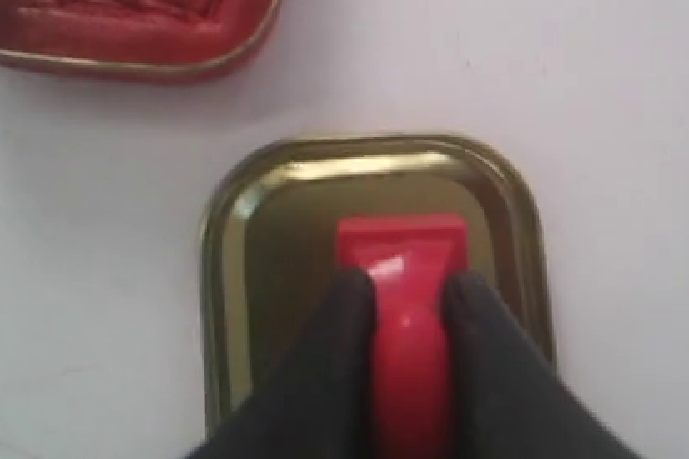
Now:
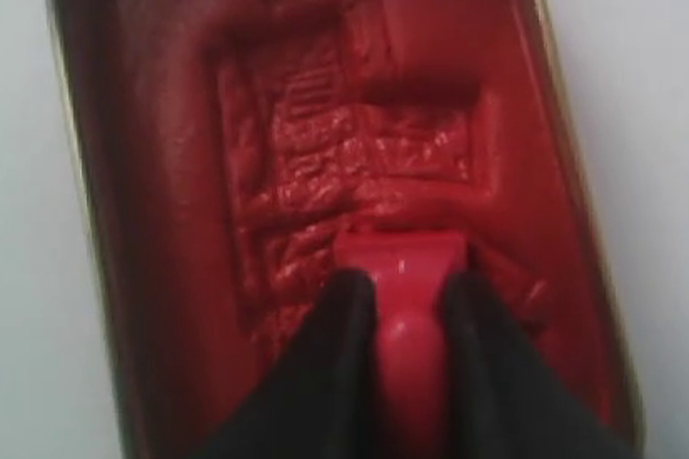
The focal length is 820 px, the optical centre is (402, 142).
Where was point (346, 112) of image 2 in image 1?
out of view
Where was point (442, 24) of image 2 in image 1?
out of view
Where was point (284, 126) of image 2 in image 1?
out of view
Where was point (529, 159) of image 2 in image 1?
out of view
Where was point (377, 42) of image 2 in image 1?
out of view
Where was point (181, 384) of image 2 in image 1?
out of view
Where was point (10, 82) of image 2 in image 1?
out of view
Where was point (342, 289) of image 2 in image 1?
on the gripper
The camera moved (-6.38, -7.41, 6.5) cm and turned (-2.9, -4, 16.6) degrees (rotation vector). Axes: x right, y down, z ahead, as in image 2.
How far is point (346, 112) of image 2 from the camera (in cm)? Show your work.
Match in image 1: out of view, so can't triangulate
Depth by eye ~ 13.1 cm
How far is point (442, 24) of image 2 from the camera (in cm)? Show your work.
Match in image 1: out of view, so can't triangulate
Depth by eye ~ 13.4 cm
